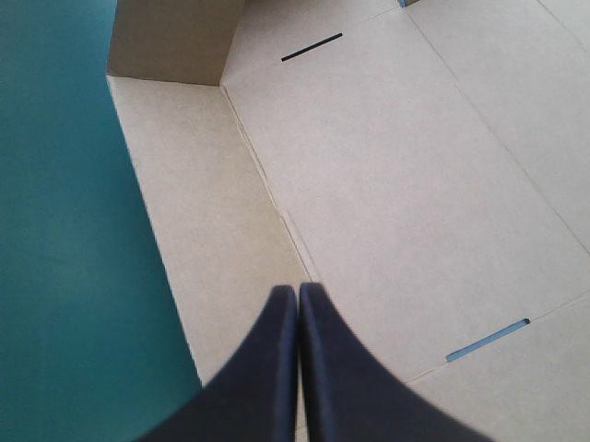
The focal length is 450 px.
**Question:** Hey, which is nearer the camera, the surface at (327, 165) or the surface at (447, 418)?
**Answer:** The surface at (447, 418).

**Question:** Who's closer to the camera, the box panel seen at (395, 183) or the surface at (236, 368)?
**Answer:** The surface at (236, 368).

**Question:** How far off is the surface at (569, 182) from whoever took this picture?
**Answer:** 13.0 inches.

**Question:** How far does the surface at (478, 373) lie from the point of view of this shot?
**Answer:** 11.4 inches.

**Question:** What depth would a depth sensor at the camera report for the surface at (480, 160)?
**Answer:** 13.6 inches.

**Question:** What's the depth of the surface at (293, 239) in this frame?
**Answer:** 13.3 inches.

